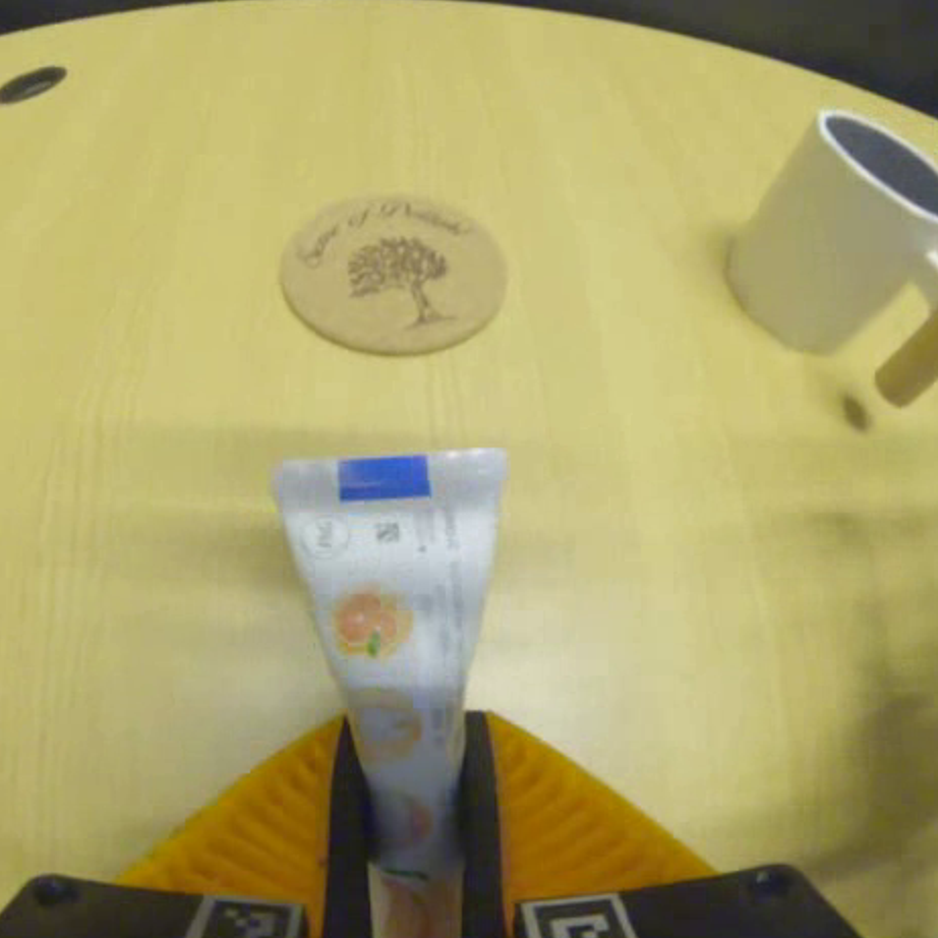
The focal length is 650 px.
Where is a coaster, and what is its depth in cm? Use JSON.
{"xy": [389, 271], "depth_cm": 26.5}
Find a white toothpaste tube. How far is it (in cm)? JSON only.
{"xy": [389, 515], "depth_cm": 10.9}
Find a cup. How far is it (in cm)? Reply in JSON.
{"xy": [861, 214], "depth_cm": 19.3}
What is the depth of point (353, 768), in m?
0.116
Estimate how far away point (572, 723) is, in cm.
18.1
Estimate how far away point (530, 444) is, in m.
0.228
